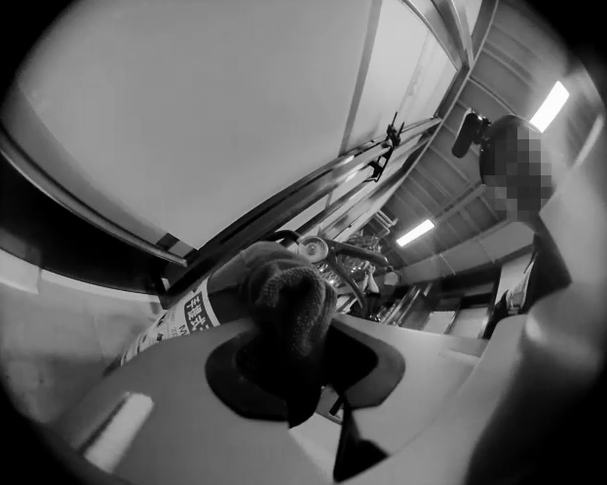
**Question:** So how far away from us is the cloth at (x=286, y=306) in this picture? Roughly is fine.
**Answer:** 0.09 m.

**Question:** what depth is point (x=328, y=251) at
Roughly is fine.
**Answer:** 0.18 m.

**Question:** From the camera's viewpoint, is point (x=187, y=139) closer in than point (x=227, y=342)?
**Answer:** No.

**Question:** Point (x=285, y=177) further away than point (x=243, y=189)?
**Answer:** Yes.

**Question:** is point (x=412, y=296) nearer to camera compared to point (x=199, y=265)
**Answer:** No.

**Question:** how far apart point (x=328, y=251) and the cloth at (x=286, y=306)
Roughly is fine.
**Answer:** 0.11 m.

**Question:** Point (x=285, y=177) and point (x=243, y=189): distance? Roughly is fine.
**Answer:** 0.14 m.

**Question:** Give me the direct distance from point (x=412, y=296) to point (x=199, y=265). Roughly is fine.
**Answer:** 4.30 m.

